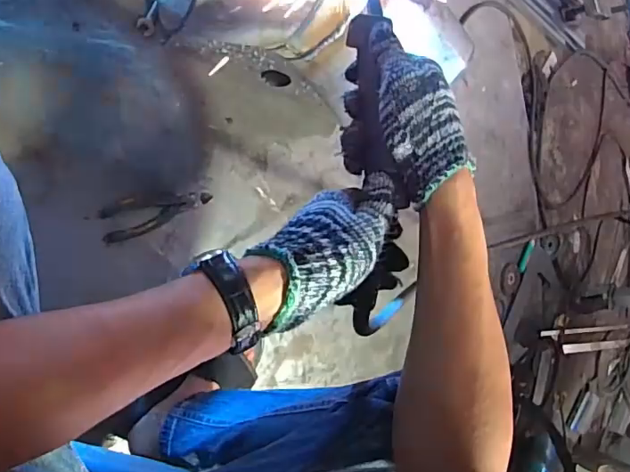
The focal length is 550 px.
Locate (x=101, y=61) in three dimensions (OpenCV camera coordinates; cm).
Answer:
(-30.1, -25.0, 71.0)

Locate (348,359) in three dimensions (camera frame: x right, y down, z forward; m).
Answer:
(0.069, 0.231, 1.011)

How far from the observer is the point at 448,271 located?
0.41 metres

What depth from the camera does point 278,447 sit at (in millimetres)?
526

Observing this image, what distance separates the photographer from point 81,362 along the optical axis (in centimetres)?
26.9

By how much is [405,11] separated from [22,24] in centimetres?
51.5

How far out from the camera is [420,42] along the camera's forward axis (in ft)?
1.93

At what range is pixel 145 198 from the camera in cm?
76.7

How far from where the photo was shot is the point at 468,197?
1.338 ft

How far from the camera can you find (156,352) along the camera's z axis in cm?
29.8

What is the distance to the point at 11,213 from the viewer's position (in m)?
0.29

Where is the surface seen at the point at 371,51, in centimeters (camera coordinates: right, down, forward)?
(5.2, -15.1, 43.8)

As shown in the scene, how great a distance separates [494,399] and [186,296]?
245 mm

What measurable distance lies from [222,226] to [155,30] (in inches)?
12.40

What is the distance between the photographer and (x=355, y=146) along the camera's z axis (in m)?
0.46
